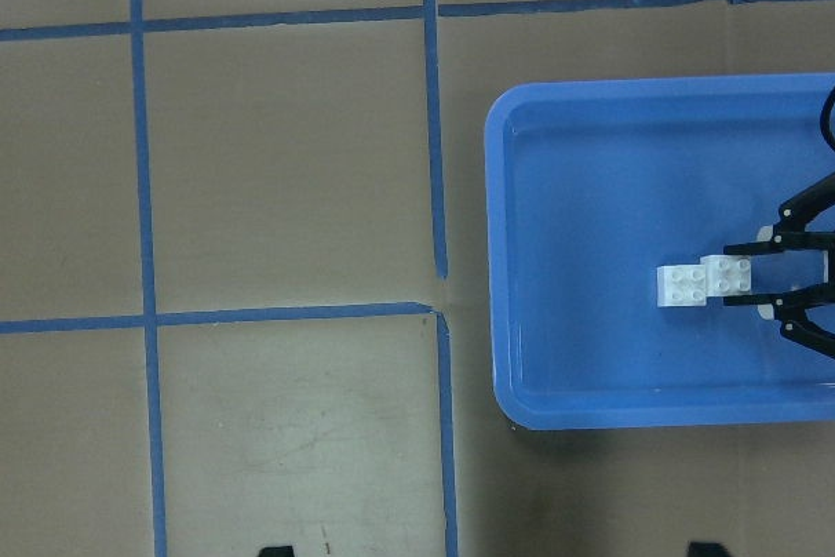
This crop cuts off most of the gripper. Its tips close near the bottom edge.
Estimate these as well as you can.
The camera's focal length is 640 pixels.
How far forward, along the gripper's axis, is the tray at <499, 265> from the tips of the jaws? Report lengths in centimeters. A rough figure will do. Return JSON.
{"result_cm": 34}
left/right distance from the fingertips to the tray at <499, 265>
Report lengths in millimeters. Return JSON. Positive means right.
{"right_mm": 29}
